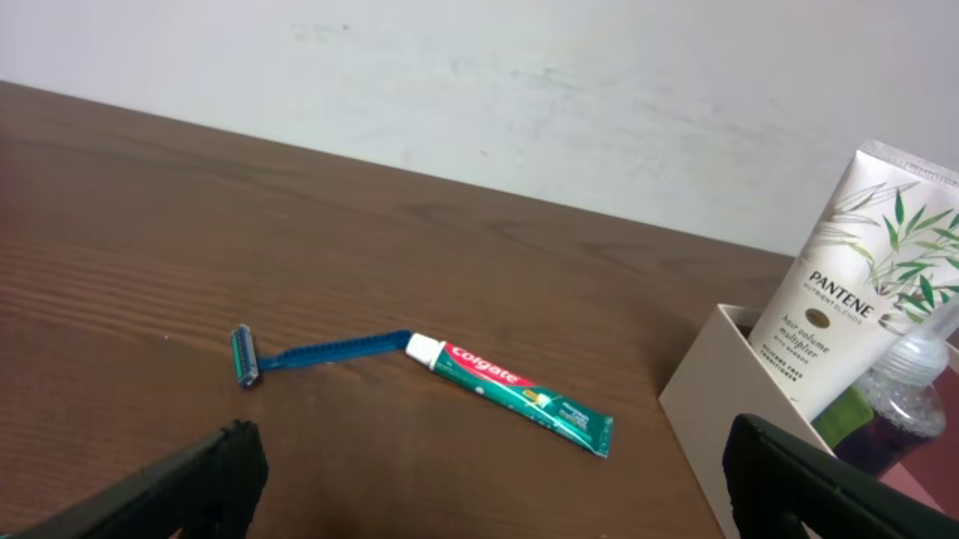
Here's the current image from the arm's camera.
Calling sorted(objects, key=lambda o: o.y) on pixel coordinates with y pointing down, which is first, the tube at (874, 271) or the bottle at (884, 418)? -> the tube
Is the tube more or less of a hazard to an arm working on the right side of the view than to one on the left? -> more
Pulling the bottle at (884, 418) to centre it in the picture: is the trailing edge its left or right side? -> right
